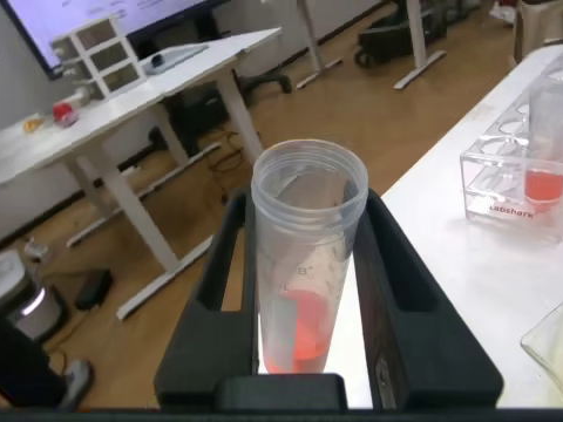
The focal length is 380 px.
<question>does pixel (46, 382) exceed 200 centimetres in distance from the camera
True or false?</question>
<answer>False</answer>
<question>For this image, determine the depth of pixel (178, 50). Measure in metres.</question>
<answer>2.025 metres</answer>
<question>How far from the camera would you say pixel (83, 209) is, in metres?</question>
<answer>2.665 metres</answer>
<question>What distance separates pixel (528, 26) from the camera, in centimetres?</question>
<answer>165.6 centimetres</answer>
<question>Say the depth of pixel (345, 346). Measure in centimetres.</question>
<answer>30.3 centimetres</answer>
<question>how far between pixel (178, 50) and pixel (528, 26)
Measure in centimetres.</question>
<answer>167.0 centimetres</answer>
